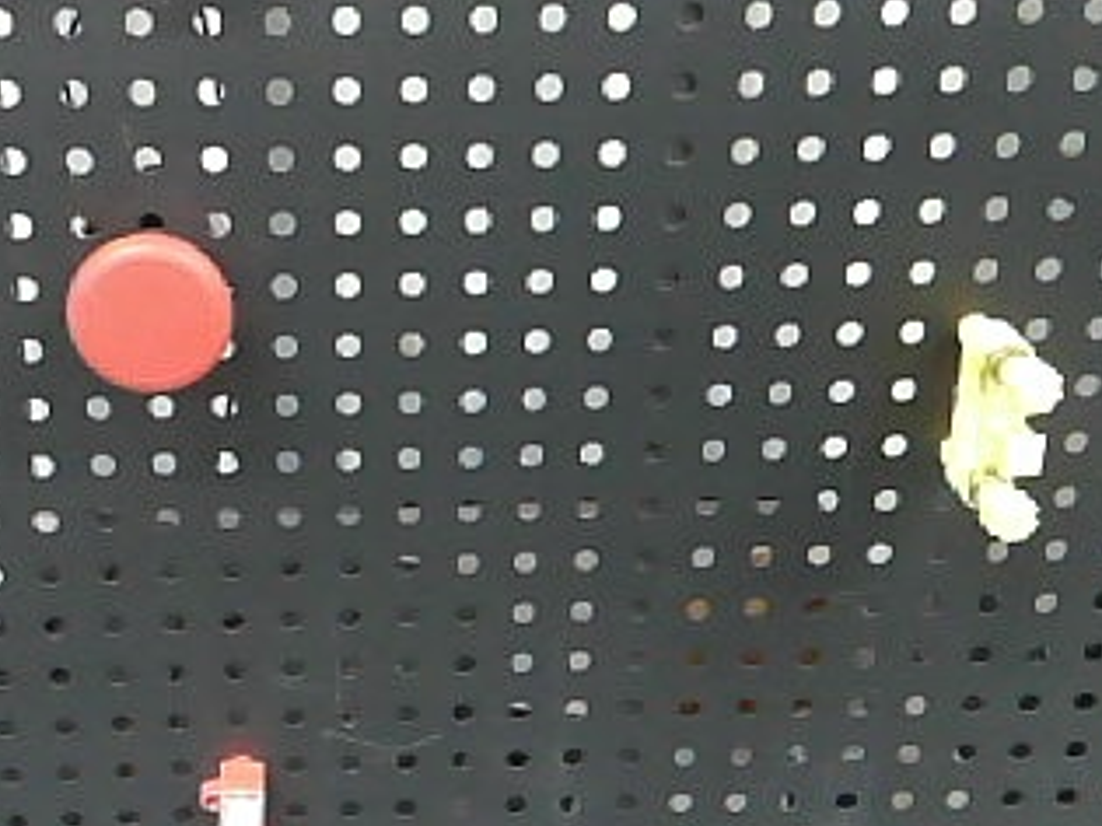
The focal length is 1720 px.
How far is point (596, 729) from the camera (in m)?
0.48
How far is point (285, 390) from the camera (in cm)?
43.4
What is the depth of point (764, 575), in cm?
46.1
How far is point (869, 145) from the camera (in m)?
0.41
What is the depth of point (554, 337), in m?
0.43
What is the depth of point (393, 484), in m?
0.45
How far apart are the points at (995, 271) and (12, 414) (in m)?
0.25
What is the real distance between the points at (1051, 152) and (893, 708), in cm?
15.6
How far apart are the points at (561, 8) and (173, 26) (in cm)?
8.9
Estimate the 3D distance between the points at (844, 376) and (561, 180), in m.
0.09
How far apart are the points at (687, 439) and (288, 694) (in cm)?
12.9
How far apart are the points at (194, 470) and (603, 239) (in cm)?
11.9
